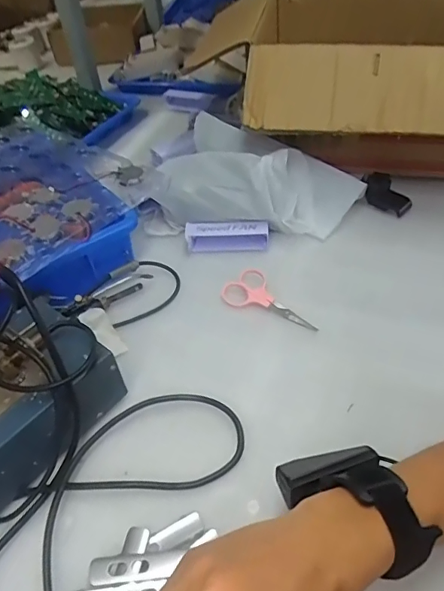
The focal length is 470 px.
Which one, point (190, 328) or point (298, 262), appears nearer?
point (190, 328)

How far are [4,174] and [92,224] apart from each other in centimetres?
17.3

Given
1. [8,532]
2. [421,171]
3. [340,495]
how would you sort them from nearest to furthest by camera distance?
[340,495]
[8,532]
[421,171]

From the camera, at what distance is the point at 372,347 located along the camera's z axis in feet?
1.540

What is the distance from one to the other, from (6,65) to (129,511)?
1055mm

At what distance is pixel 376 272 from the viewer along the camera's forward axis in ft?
1.838

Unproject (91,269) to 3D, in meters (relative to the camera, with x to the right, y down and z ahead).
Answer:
(-0.143, -0.028, 0.517)

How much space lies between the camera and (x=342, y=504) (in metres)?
0.277

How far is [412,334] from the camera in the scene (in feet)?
1.568

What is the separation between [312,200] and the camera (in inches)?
23.01

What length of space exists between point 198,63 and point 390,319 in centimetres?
59.5

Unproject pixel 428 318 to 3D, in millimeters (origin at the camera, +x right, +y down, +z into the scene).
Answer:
(215, 24, 493)

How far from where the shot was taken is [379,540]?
10.36 inches

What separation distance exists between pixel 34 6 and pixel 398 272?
5.850ft

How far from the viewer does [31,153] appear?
620 mm

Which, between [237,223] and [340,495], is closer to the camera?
[340,495]

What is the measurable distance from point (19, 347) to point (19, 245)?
0.137 metres

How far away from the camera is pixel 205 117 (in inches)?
25.04

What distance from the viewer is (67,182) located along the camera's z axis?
1.871ft

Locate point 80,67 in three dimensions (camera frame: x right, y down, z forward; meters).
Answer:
(-0.261, -0.420, 0.871)

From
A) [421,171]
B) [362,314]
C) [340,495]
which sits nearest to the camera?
[340,495]

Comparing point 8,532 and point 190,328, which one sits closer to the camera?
point 8,532

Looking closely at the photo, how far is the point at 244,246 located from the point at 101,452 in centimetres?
29.0
